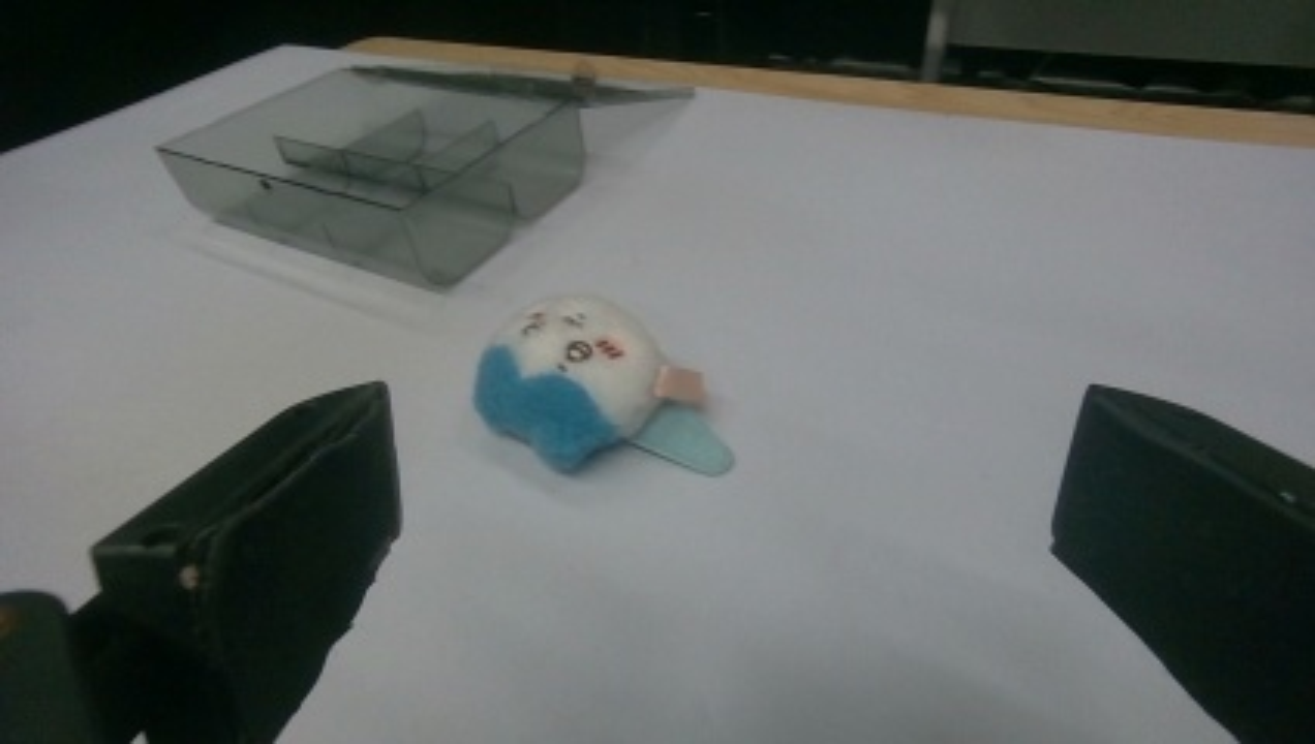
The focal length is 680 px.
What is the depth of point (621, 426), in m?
0.203
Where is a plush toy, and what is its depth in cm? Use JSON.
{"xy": [581, 392], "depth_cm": 20.2}
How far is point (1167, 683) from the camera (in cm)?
15.4
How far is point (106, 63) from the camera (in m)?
0.602
